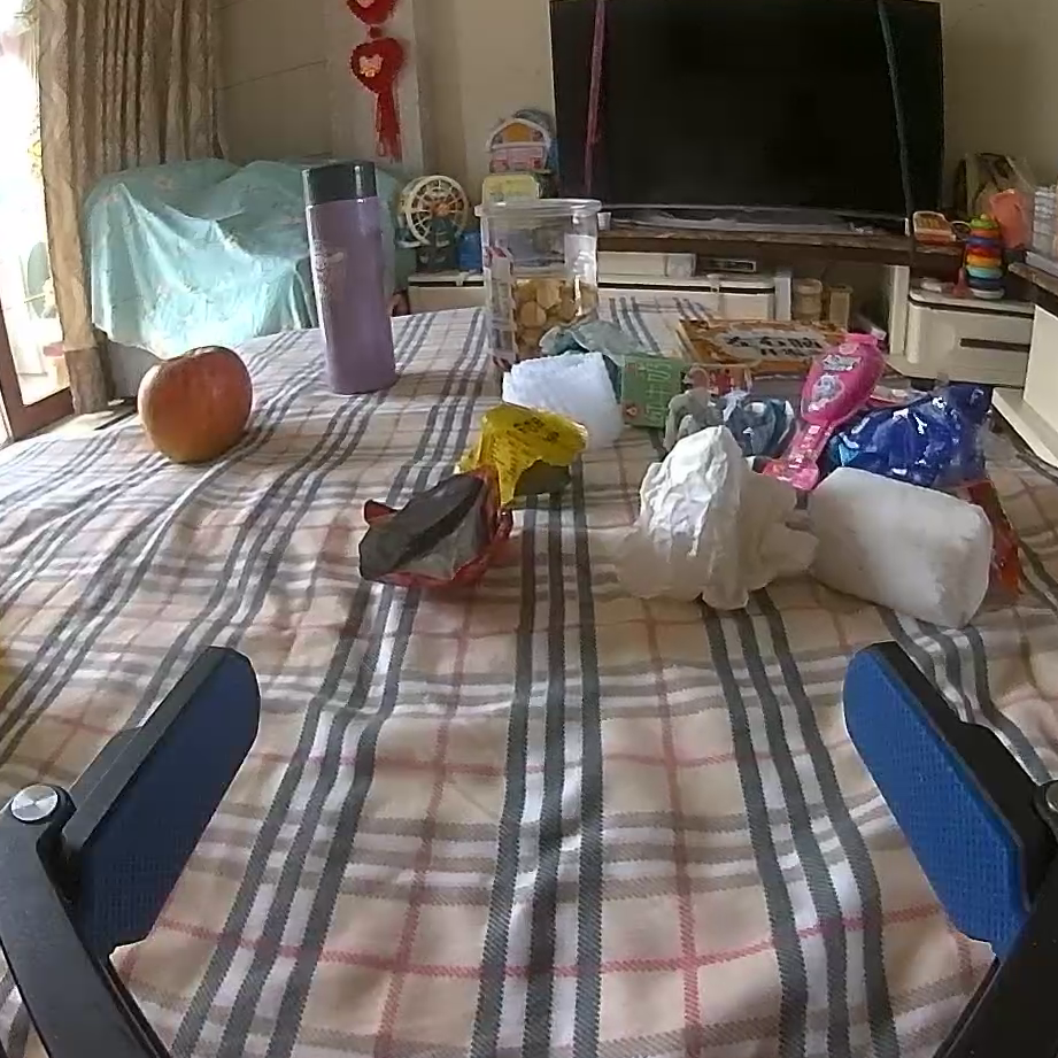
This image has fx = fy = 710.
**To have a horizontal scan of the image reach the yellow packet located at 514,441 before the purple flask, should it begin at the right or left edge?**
right

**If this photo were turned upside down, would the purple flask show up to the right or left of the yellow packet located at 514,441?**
right

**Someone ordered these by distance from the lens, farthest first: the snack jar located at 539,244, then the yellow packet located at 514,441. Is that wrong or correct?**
correct

